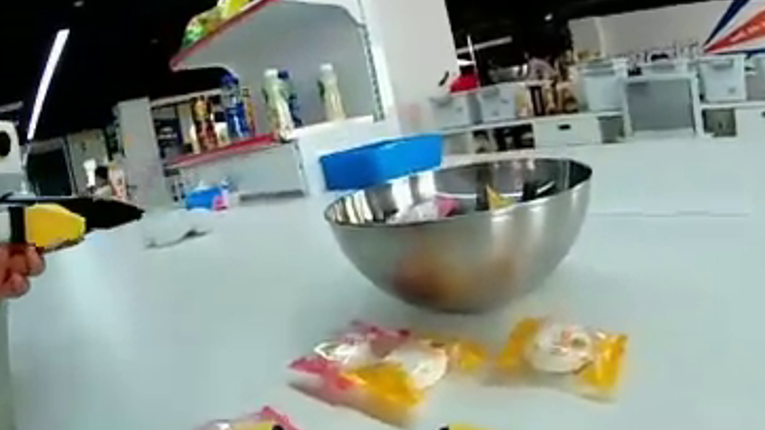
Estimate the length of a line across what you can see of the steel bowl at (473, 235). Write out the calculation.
True span ≈ 15.2 cm
Edges: (349, 258), (582, 219)
Span in pixels = √((582 - 349)² + (258 - 219)²) = 236 px
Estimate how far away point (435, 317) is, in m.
0.321
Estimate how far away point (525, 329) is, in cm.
24.0
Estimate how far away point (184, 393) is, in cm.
27.3
